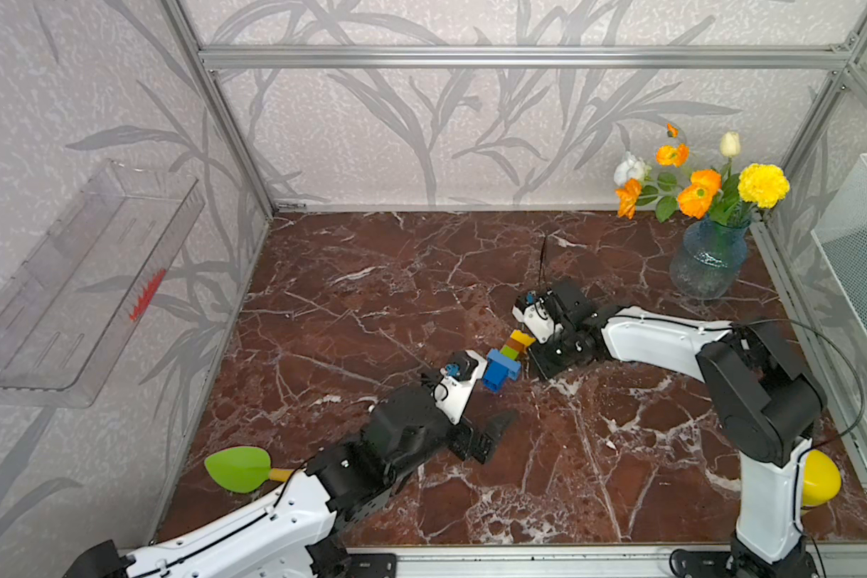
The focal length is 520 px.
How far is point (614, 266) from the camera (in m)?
1.127
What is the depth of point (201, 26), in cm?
92.7
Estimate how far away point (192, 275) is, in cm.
98.8
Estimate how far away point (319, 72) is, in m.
1.006
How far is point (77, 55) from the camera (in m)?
0.713
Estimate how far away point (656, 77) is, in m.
1.025
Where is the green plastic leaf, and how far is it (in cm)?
(242, 468), 84.7 cm
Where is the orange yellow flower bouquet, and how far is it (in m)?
(727, 196), 0.887 m
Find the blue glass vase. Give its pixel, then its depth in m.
(708, 256), 0.994 m
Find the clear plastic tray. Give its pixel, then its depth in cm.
(58, 316), 68.6 cm
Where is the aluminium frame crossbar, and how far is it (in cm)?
(783, 57), 95.8 cm
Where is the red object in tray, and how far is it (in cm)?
(153, 284), 70.1 cm
